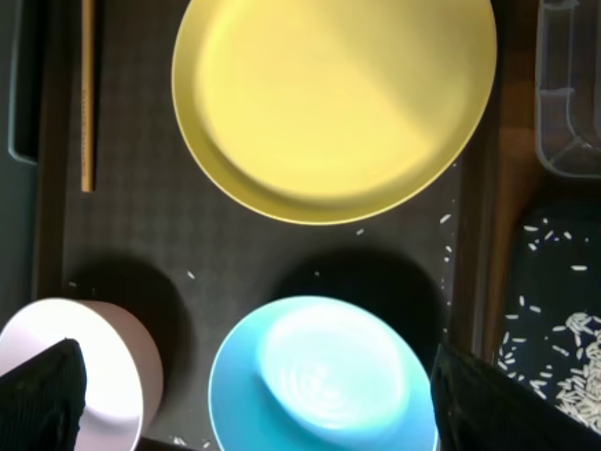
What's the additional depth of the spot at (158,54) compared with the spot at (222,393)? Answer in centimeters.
The spot at (158,54) is farther from the camera than the spot at (222,393) by 4.5 cm.
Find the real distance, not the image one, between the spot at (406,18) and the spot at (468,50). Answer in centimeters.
The distance from the spot at (406,18) to the spot at (468,50) is 4.1 cm.
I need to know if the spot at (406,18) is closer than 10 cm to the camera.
no
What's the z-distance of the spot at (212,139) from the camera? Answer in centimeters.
The scene depth at the spot at (212,139) is 28.6 cm.
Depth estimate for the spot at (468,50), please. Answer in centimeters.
Measured from the camera, the spot at (468,50) is 24.9 cm away.
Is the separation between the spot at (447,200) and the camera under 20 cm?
no
